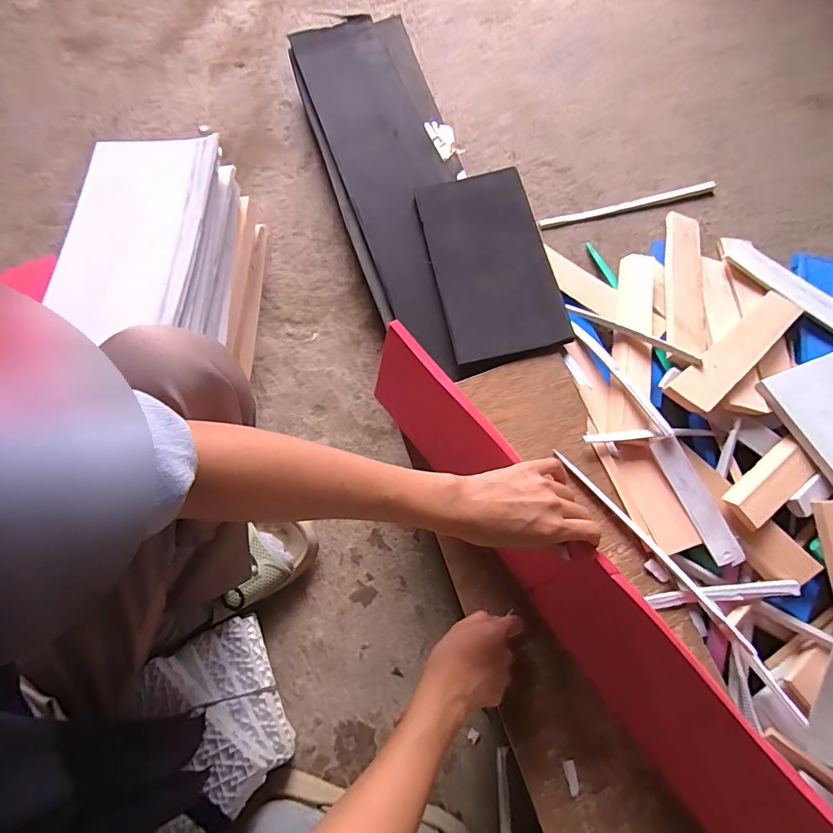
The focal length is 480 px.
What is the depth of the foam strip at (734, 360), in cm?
59.3
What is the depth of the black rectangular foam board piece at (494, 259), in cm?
63.8
